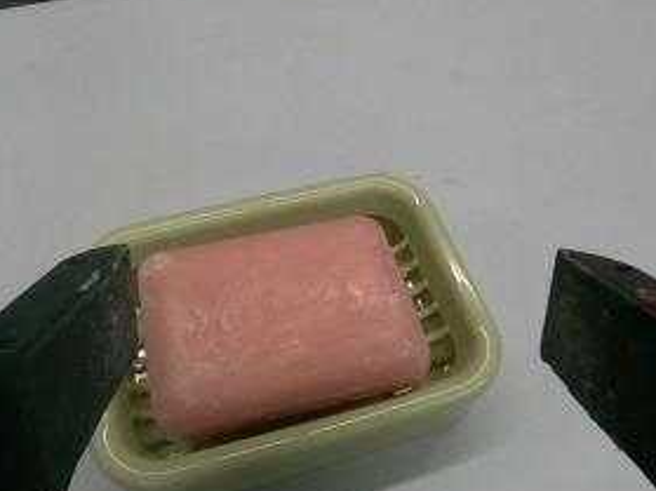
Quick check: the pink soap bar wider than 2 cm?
Yes.
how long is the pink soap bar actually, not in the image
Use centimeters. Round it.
7 cm.
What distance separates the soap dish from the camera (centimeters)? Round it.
15 cm.
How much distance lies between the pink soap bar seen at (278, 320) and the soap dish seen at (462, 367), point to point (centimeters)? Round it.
6 cm.
